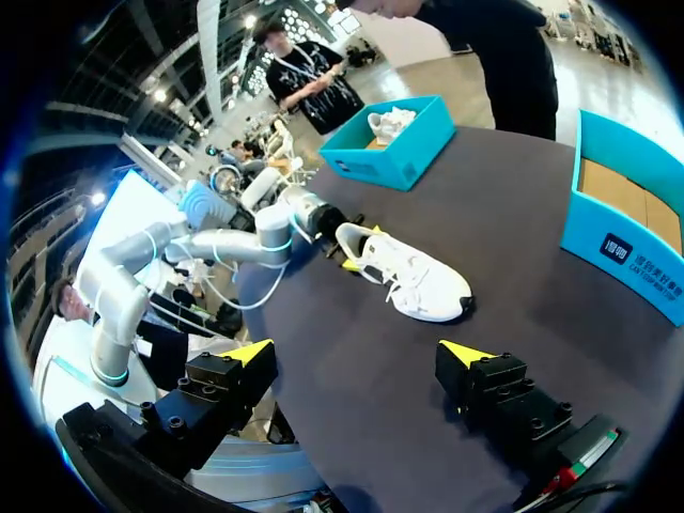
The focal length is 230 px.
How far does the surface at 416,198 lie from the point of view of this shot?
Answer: That's 54.8 cm.
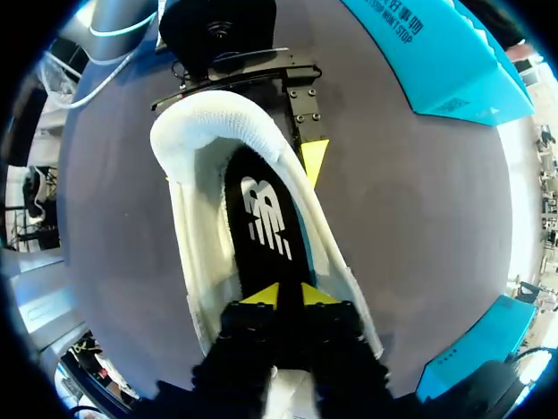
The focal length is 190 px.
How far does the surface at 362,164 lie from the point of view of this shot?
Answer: That's 16.7 cm.
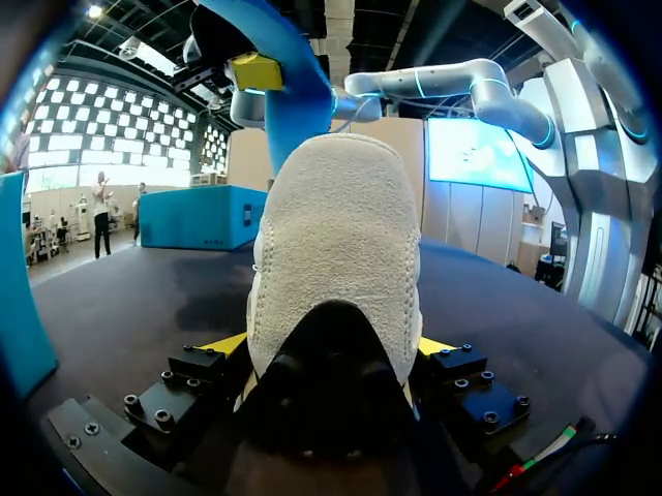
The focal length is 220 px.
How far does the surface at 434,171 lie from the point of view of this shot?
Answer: That's 177.2 cm.
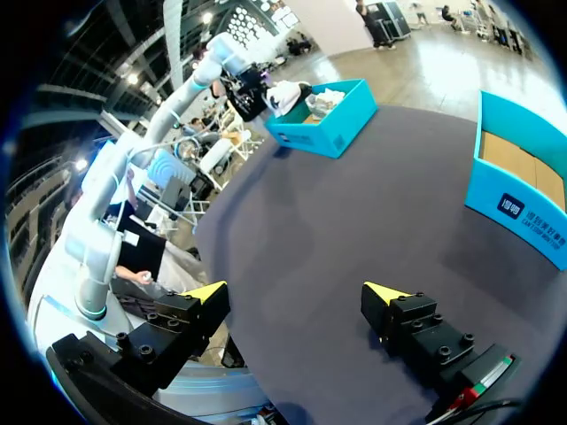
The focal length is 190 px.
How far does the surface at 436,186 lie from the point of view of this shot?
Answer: That's 34.4 cm.
